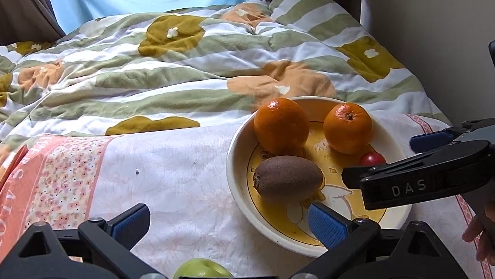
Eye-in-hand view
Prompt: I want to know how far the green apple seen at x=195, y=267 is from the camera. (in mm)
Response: 177 mm from the camera.

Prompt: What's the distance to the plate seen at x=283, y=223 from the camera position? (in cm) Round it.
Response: It's roughly 23 cm from the lens.

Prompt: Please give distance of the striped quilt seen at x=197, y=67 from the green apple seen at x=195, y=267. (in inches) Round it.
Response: About 27 in.

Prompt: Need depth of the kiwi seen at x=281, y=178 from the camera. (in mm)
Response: That's 229 mm.

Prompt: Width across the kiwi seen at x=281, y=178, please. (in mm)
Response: About 43 mm across.

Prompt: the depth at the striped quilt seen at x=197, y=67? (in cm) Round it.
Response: About 76 cm from the camera.

